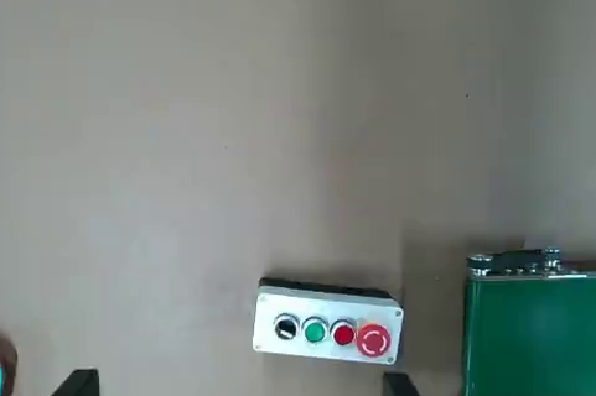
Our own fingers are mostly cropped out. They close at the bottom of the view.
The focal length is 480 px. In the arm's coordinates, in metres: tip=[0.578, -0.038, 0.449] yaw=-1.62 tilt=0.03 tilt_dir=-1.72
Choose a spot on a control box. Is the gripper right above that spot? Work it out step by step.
Control box: pixel (301, 318)
Going straight down, the gripper lands at: (256, 217)
Offset right in the picture ≈ 0.052 m
Offset up in the picture ≈ -0.111 m
Picture right, in the arm's axes = (cos(yaw), sin(yaw)) = (cos(-1.62), sin(-1.62)) = (-0.049, -0.999)
Picture up, in the arm's axes = (-sin(yaw), cos(yaw)) = (0.999, -0.049)
Move = offset right * picture right + offset up * picture up = 0.052 * (-0.049, -0.999) + (-0.111) * (0.999, -0.049) = (-0.113, -0.047) m
Target = tip + move = (0.578, -0.038) + (-0.113, -0.047) = (0.465, -0.085) m
Distance to move = sqrt((-0.113)^2 + (-0.047)^2) = 0.122 m
Lined up (within 0.02 m)? 0.122 >= 0.02, so no
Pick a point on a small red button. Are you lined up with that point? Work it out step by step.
Small red button: pixel (373, 339)
Going straight down, the gripper lands at: (256, 217)
Offset right in the picture ≈ 0.131 m
Offset up in the picture ≈ -0.130 m
Picture right, in the arm's axes = (cos(yaw), sin(yaw)) = (cos(-1.62), sin(-1.62)) = (-0.049, -0.999)
Picture up, in the arm's axes = (-sin(yaw), cos(yaw)) = (0.999, -0.049)
Move = offset right * picture right + offset up * picture up = 0.131 * (-0.049, -0.999) + (-0.130) * (0.999, -0.049) = (-0.136, -0.124) m
Target = tip + move = (0.578, -0.038) + (-0.136, -0.124) = (0.442, -0.162) m
Distance to move = sqrt((-0.136)^2 + (-0.124)^2) = 0.184 m
Lined up (within 0.02 m)? 0.184 >= 0.02, so no
